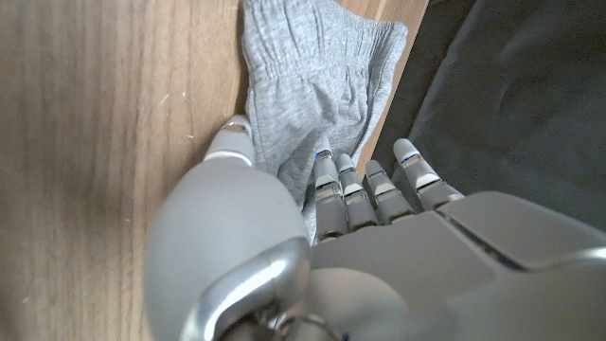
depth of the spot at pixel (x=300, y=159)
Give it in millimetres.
Somewhere near 154 millimetres.

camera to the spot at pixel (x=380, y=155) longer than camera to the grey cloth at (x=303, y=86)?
yes

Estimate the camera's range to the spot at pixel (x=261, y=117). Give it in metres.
Its depth is about 0.130 metres.

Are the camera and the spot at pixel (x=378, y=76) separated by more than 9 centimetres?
yes

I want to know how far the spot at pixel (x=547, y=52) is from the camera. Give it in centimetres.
28.8 centimetres or so.

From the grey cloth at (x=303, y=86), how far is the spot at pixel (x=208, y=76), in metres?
approx 0.057 metres

